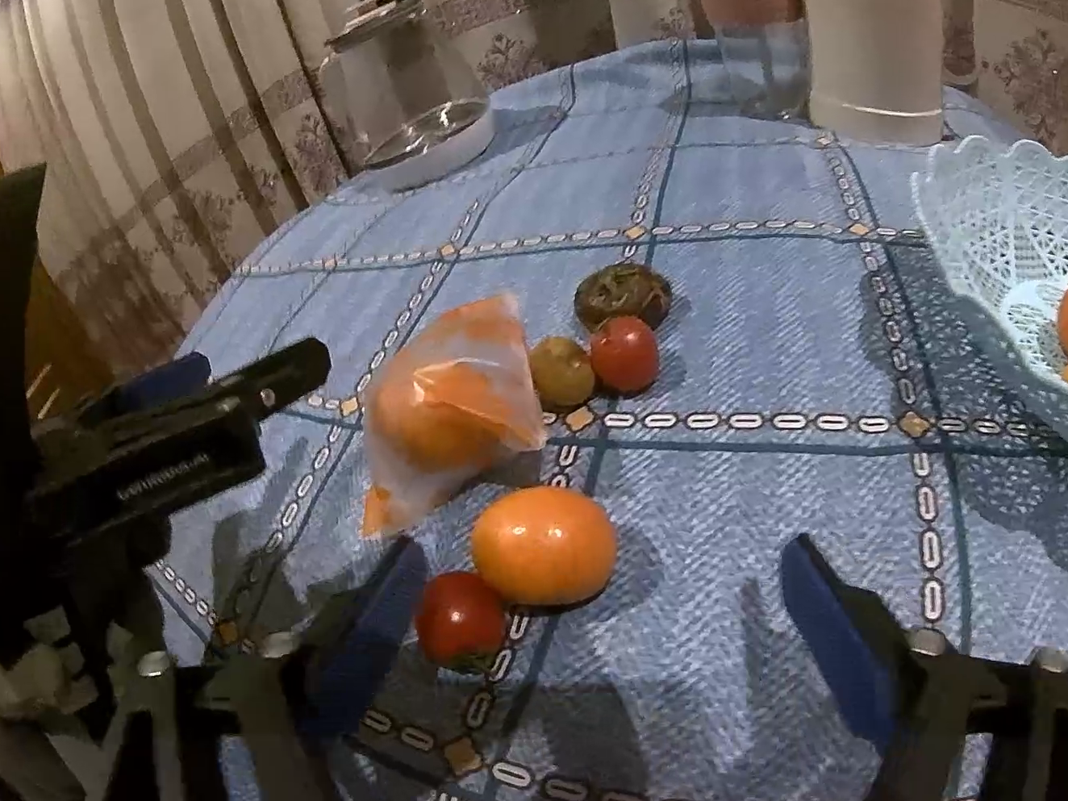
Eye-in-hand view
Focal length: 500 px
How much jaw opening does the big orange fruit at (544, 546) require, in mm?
42 mm.

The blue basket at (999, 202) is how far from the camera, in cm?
17.9 cm.

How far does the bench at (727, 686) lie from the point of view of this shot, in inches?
4.6 in.

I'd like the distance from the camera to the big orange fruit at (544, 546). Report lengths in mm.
128 mm.

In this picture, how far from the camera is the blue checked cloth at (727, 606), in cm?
13.3 cm.

